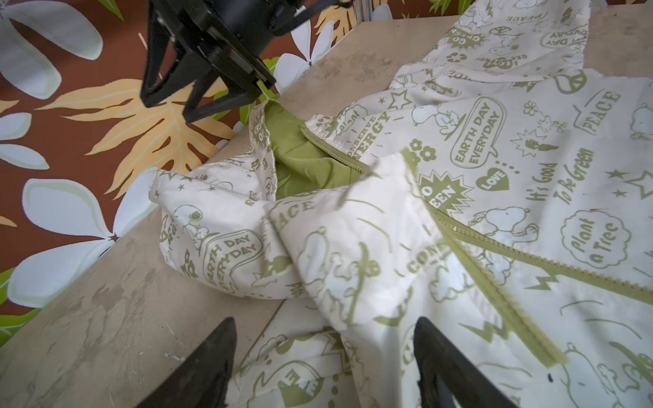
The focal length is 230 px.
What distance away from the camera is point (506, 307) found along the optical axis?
0.485ft

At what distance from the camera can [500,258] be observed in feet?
0.596

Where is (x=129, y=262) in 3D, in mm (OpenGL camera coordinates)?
(-251, -74, -294)

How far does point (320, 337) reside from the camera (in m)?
0.171

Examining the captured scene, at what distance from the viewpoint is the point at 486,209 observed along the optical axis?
0.209 metres

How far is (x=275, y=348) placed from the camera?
0.176 metres

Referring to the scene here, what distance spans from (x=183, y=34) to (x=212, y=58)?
0.022 meters

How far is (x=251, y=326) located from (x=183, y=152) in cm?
31.8

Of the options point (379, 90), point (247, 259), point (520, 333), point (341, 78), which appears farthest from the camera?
point (341, 78)

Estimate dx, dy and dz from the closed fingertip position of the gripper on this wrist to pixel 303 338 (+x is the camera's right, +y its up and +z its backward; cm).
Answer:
(-1.6, -4.7, -7.8)

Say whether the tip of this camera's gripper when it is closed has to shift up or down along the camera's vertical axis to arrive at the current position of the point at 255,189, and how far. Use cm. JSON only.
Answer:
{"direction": "up", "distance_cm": 6.5}

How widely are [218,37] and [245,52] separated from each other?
0.023 meters

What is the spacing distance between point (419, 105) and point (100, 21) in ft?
1.285

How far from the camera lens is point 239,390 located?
0.539ft

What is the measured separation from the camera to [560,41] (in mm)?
308

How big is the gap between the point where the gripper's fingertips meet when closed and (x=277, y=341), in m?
0.116

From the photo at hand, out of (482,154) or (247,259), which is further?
(482,154)

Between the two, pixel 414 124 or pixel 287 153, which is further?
pixel 287 153

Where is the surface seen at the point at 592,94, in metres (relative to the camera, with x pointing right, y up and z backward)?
(0.272, 0.102, -0.231)

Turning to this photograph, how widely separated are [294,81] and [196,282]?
446 millimetres

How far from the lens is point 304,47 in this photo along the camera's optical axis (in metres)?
0.520

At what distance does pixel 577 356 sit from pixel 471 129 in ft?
0.651

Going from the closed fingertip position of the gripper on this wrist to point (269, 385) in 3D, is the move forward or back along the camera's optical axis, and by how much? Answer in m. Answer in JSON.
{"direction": "forward", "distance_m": 0.064}

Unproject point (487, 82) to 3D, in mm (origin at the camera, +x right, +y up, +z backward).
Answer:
(196, 134, -275)

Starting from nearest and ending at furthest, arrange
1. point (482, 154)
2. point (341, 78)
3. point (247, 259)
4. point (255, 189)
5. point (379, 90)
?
1. point (247, 259)
2. point (482, 154)
3. point (255, 189)
4. point (379, 90)
5. point (341, 78)

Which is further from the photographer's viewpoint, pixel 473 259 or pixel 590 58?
pixel 590 58

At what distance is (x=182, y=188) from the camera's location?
0.206m
